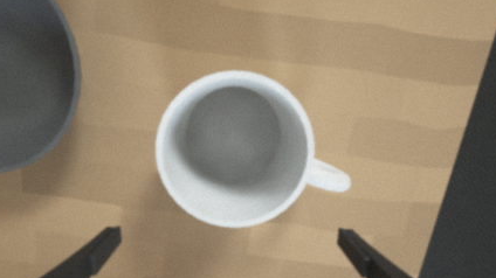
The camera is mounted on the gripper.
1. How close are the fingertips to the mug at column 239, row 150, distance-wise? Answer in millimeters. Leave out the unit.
97
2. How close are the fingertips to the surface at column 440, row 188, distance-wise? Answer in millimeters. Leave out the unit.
197
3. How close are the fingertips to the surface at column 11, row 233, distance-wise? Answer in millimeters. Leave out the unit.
213
